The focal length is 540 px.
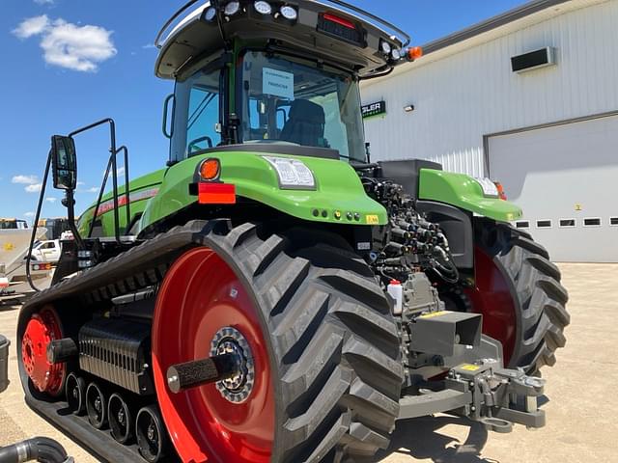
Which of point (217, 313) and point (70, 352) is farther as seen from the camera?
point (70, 352)

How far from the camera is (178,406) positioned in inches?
130

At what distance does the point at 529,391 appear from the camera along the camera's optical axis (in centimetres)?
281

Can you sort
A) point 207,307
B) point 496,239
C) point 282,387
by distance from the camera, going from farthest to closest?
point 496,239, point 207,307, point 282,387

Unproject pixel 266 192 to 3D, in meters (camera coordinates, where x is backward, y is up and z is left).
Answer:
(-2.44, 0.18, 0.20)

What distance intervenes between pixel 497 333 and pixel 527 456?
92 cm

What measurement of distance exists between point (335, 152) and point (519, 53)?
45.5 ft

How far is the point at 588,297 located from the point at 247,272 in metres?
8.40

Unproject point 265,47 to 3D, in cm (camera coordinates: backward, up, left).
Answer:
(-338, 116, 28)

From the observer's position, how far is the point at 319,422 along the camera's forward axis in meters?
2.21

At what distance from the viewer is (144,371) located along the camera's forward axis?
11.3 feet

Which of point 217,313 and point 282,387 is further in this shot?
point 217,313

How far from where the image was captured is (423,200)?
391 cm

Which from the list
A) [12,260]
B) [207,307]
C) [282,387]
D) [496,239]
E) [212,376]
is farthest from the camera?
[12,260]

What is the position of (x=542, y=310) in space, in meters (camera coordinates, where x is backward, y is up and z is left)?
(-3.68, -0.54, -1.60)

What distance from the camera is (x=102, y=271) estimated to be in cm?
352

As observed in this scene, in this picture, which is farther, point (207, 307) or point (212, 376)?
point (207, 307)

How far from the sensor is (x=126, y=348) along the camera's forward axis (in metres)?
3.54

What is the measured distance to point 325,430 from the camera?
7.39 feet

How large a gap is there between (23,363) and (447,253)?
4030 millimetres

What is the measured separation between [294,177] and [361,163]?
1.56 meters

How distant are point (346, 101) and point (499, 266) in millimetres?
1642

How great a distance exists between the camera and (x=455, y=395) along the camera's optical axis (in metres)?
2.88
